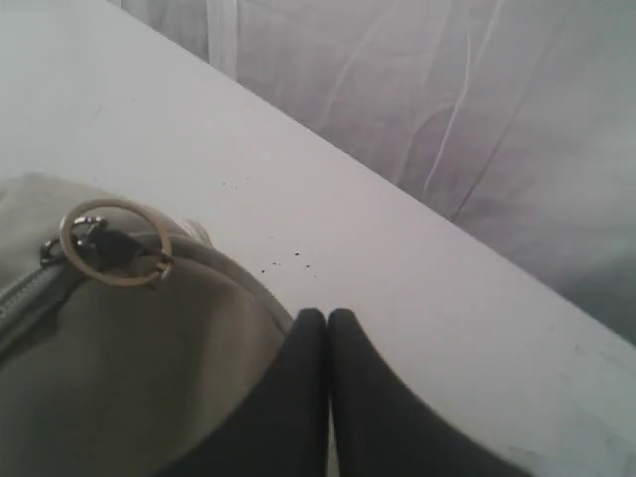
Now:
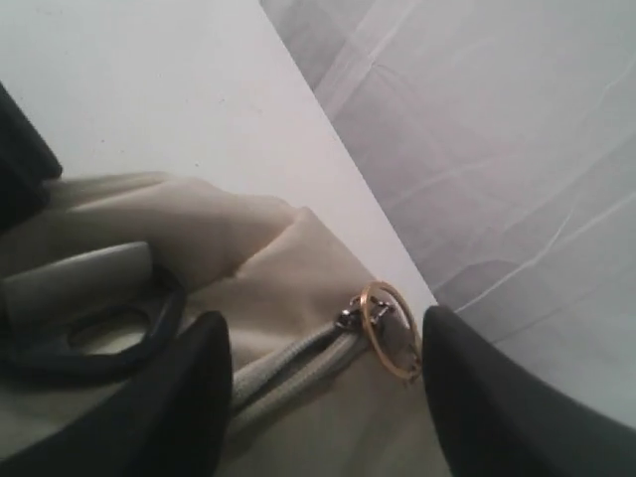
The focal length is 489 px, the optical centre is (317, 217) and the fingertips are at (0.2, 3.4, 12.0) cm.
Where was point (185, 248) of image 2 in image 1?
out of view
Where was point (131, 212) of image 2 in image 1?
out of view
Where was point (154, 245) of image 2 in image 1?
out of view
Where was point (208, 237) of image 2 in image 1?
out of view
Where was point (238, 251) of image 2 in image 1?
out of view
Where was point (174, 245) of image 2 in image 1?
out of view
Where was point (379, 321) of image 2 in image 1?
[90, 240]
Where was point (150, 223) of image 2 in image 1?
out of view
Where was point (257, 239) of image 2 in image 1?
out of view
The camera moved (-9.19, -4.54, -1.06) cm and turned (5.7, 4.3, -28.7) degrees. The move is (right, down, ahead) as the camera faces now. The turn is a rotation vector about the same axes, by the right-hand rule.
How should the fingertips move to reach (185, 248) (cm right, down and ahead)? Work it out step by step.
In image 1: out of view, so can't triangulate
Estimated depth ≈ 13.9 cm
Right of the camera = (x - centre x) · depth / focal length = (185 - 317) · 13.9 / 489 = -3.8 cm
Down from the camera = (y - centre y) · depth / focal length = (248 - 217) · 13.9 / 489 = 0.9 cm
From the fingertips = (right, down, depth) - fingertips = (-3.8, 0.9, 13.9) - (0.2, 3.4, 12.0) = (-4.0, -2.5, 1.9) cm
Would closing now pinch that exact spot? no
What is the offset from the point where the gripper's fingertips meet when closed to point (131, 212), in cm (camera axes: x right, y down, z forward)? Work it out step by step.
In image 1: out of view, so can't triangulate
Estimated depth ≈ 13.4 cm
Right of the camera = (x - centre x) · depth / focal length = (131 - 317) · 13.4 / 489 = -5.1 cm
Down from the camera = (y - centre y) · depth / focal length = (212 - 217) · 13.4 / 489 = -0.1 cm
From the fingertips = (right, down, depth) - fingertips = (-5.1, -0.1, 13.4) - (0.2, 3.4, 12.0) = (-5.3, -3.5, 1.4) cm
Would closing now pinch that exact spot? no
